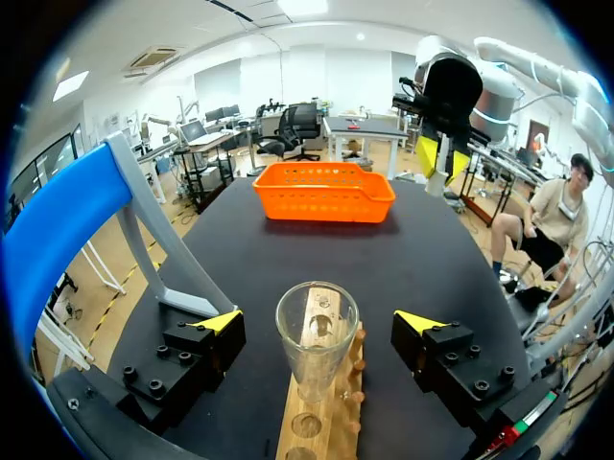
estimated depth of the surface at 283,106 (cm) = 381
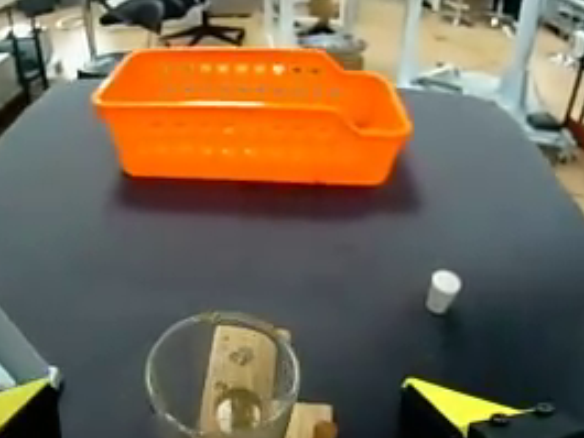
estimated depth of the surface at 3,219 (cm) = 39
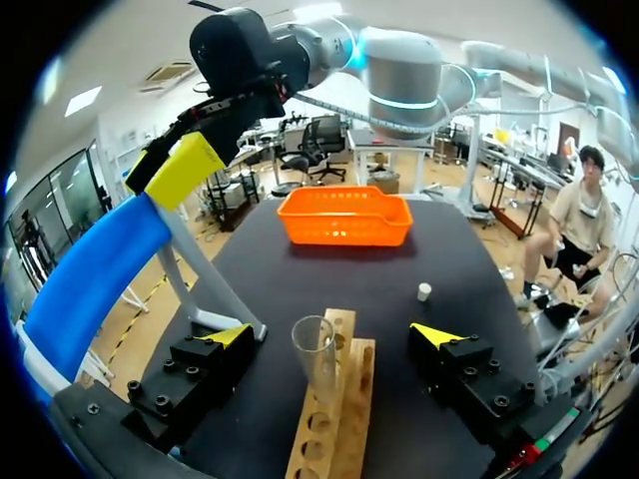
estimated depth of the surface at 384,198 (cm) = 53
